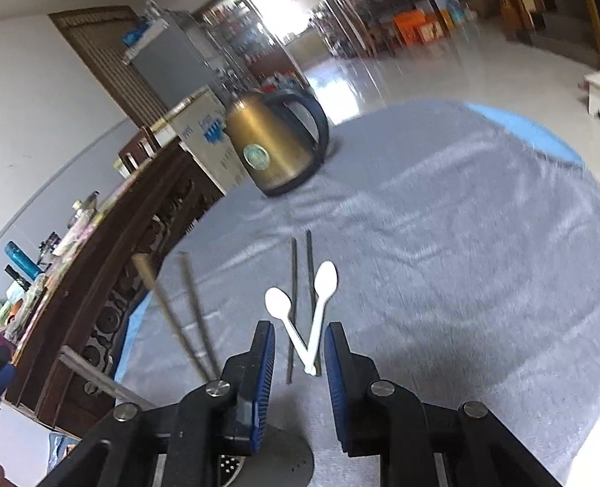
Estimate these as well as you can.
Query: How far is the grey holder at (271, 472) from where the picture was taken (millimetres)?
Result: 178 mm
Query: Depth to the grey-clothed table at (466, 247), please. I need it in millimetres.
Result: 300 mm
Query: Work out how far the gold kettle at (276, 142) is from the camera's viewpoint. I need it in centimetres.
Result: 55.9 cm
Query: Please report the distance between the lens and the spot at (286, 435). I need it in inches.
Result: 9.0 in
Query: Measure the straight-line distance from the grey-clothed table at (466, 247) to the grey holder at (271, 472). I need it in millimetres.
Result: 286 mm
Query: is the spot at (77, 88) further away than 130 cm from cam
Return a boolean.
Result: true
